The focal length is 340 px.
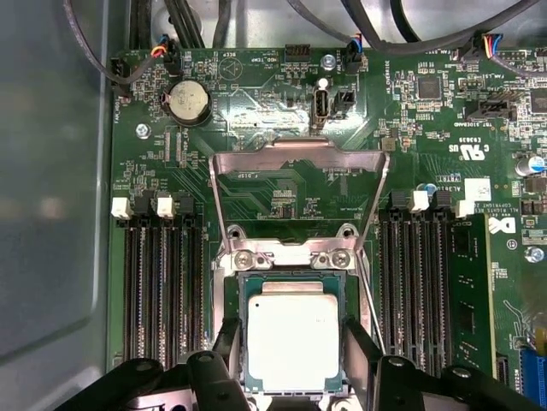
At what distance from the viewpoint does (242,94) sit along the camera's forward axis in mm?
173

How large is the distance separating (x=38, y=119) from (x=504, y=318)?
220 mm

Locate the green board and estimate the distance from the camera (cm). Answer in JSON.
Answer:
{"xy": [273, 95], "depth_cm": 17.3}

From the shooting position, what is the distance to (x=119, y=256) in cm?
16.4

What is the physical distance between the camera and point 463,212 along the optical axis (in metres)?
0.149

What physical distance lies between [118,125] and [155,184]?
0.120 ft

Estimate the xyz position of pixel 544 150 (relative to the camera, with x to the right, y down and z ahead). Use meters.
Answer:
(0.139, -0.031, 0.171)

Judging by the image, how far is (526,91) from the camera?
0.567 feet

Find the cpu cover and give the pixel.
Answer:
(299, 157)

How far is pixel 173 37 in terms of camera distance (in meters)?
0.191

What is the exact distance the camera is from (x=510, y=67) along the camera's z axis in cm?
15.8

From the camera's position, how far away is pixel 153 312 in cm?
16.3

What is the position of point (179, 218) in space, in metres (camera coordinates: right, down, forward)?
(-0.044, 0.003, 0.163)

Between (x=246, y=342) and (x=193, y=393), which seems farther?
(x=246, y=342)

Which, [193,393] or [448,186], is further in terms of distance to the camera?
[448,186]

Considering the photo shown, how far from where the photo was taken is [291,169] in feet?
0.558

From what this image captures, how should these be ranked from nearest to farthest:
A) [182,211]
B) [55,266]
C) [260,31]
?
[55,266], [182,211], [260,31]

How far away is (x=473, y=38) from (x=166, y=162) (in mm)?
164
